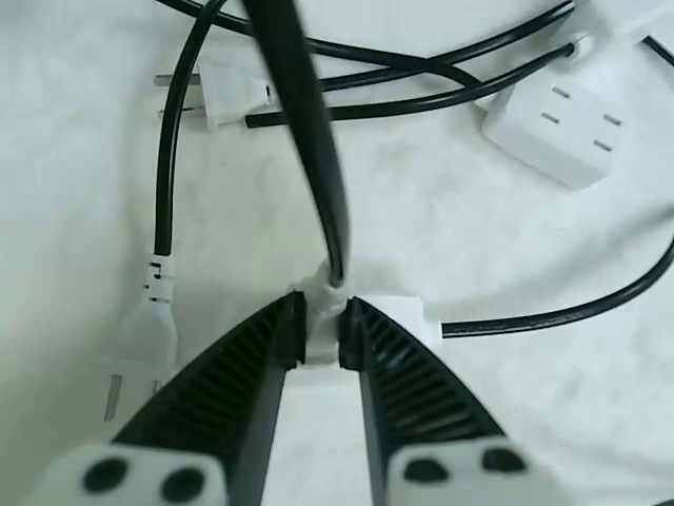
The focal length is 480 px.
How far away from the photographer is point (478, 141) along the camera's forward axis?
0.630ft

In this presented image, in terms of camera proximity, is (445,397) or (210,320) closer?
(445,397)

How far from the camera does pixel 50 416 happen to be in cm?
15.4

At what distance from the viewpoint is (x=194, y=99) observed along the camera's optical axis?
17.8 cm

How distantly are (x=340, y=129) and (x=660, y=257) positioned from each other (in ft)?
0.426

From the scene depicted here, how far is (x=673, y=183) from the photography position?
20.0 centimetres

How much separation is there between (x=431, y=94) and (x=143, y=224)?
4.81 inches

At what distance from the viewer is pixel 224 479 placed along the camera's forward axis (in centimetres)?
7.5

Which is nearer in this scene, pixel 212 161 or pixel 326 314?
pixel 326 314

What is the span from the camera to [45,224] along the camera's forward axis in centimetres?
16.7

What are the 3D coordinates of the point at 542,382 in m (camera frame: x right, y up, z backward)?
(0.077, -0.050, -0.175)

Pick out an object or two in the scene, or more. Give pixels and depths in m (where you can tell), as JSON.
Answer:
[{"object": "white block", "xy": [407, 314], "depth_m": 0.161}, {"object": "white plug", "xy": [316, 288]}, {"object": "white outlet socket", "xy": [557, 128], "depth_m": 0.177}]

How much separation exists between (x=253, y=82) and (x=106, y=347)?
0.341ft

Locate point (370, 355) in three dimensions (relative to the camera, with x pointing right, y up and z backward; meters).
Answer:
(0.009, -0.025, -0.110)

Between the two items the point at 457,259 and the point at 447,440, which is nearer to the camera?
the point at 447,440

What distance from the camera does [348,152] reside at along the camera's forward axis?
0.186 meters

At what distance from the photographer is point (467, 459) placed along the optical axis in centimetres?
7.7
